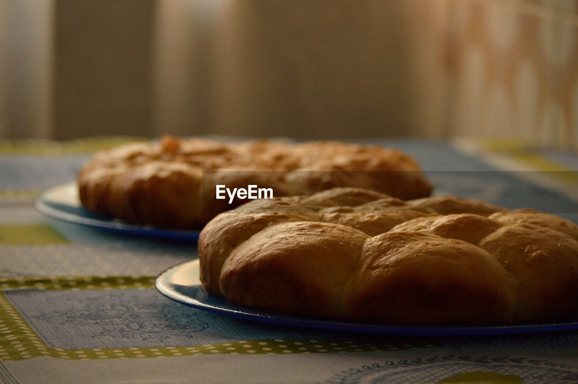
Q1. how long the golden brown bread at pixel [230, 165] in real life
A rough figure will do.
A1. 23 cm

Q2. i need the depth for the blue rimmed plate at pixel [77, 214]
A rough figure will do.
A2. 72 cm

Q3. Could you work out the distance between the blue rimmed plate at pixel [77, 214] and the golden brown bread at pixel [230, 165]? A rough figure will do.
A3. 11 cm

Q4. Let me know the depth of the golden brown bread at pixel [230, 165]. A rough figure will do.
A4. 72 cm

